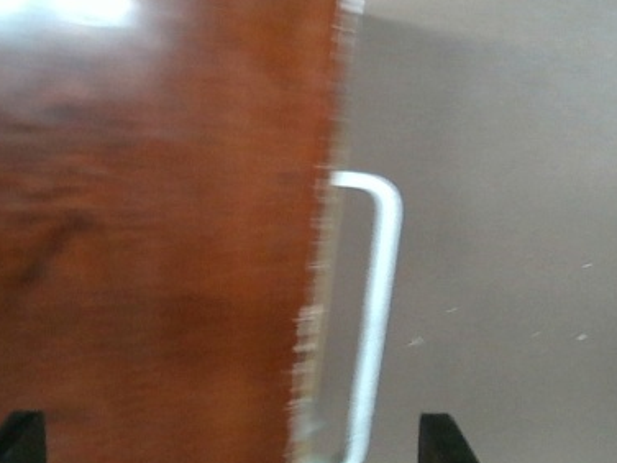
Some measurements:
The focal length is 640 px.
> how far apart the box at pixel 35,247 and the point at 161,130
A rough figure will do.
Between the box at pixel 35,247 and the point at 161,130, the distance is 7 cm.
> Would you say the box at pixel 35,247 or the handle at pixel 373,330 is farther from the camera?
Of the box at pixel 35,247 and the handle at pixel 373,330, the one farther from the camera is the handle.
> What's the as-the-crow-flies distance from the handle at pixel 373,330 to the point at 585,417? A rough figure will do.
distance from the handle at pixel 373,330 to the point at 585,417 is roughly 17 cm
